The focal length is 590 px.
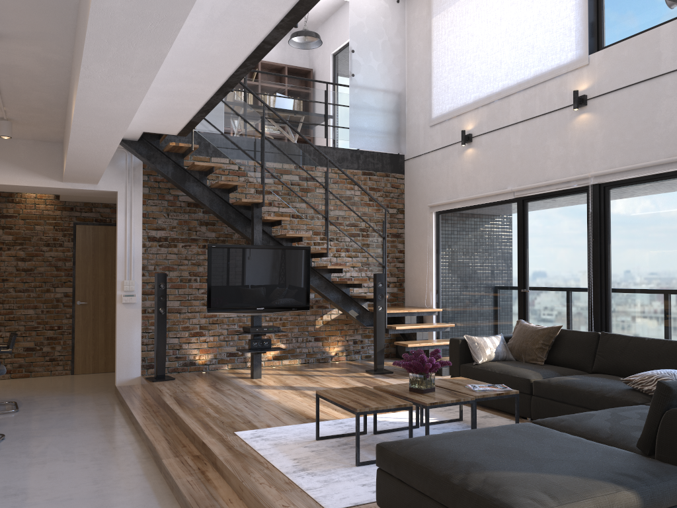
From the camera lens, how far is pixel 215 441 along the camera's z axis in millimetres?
4137

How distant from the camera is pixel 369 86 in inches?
326

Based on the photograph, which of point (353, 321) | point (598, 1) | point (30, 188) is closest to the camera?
point (598, 1)

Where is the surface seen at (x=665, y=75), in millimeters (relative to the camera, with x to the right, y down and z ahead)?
(2767, -1584, 4962)

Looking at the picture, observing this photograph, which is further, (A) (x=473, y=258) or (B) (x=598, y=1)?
(A) (x=473, y=258)

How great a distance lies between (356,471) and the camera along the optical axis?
3484mm

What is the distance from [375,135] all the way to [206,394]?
4393mm

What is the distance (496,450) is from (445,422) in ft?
6.73

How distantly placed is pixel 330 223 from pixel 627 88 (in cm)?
336

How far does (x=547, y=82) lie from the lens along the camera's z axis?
613 cm

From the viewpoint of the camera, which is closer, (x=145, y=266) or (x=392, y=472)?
(x=392, y=472)

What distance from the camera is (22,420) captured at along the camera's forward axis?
18.3 feet

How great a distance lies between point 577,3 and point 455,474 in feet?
17.0

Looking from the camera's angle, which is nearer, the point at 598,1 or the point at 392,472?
the point at 392,472

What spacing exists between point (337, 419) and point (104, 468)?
5.84ft

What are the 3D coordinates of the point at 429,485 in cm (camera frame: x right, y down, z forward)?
(38, 93, 246)

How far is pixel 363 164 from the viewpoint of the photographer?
27.2 ft

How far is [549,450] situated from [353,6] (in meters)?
7.14

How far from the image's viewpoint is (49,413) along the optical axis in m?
5.85

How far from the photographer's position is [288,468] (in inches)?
139

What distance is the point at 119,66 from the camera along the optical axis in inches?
116

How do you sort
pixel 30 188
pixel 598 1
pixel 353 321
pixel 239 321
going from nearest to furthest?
pixel 598 1 < pixel 30 188 < pixel 239 321 < pixel 353 321

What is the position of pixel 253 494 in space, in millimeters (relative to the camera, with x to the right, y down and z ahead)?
(-454, 1235, 3131)
